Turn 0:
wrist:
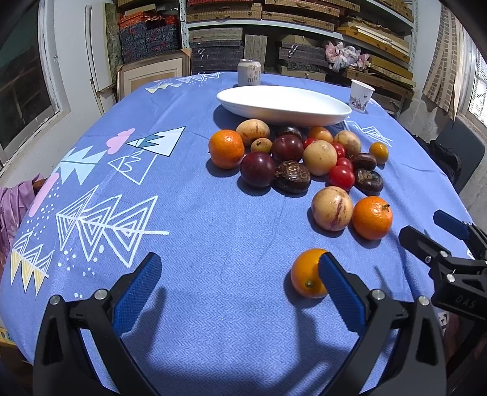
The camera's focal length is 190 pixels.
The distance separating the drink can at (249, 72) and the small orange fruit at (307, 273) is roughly 49.8 centimeters.
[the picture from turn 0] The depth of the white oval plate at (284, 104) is 38.3 centimeters.
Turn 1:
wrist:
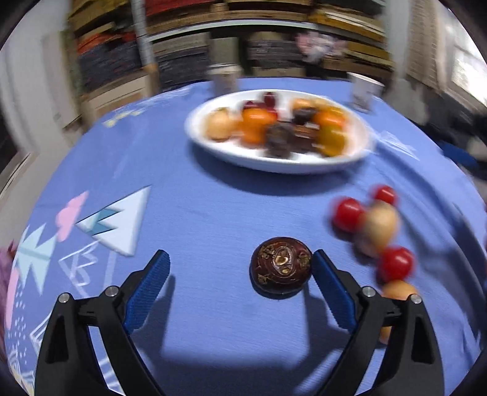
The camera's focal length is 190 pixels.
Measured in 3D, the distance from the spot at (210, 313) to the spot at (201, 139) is 16.4 centimeters.
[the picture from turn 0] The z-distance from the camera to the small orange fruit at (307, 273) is 11.7 centimeters.
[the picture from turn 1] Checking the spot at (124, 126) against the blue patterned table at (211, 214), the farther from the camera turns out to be the spot at (124, 126).
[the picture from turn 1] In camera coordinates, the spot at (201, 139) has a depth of 19.3 centimeters.
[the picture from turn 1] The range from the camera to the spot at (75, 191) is 21.5 centimeters.
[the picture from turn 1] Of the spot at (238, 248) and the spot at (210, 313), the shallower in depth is the spot at (210, 313).
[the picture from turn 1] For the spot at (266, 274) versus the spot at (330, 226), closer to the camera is the spot at (266, 274).
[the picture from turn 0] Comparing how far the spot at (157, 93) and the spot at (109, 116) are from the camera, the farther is the spot at (157, 93).
